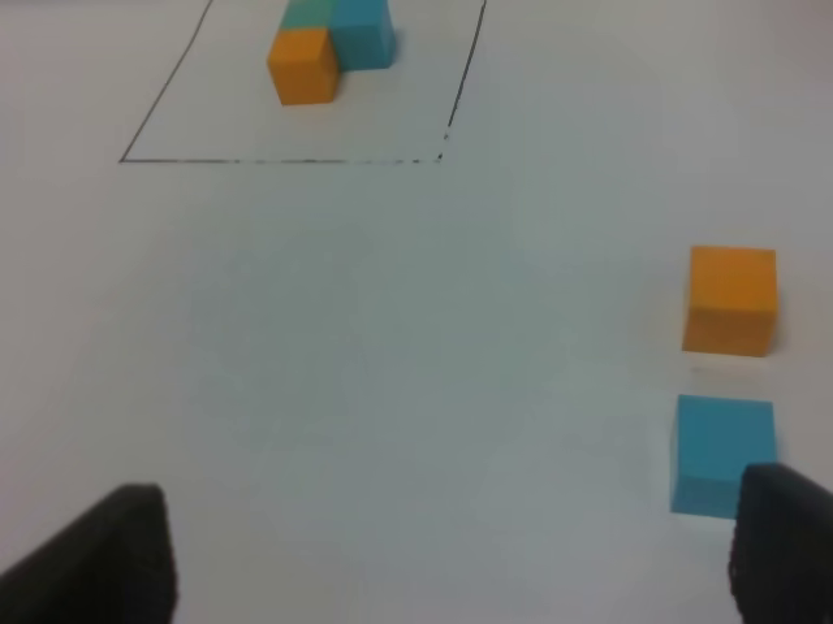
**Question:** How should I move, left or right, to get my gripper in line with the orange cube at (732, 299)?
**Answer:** right

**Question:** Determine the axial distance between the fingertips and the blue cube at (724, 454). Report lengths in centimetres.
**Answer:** 17.8 centimetres

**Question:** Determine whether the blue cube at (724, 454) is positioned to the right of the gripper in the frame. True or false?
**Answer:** true

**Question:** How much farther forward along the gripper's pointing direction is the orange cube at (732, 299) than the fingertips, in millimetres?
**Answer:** 239 millimetres

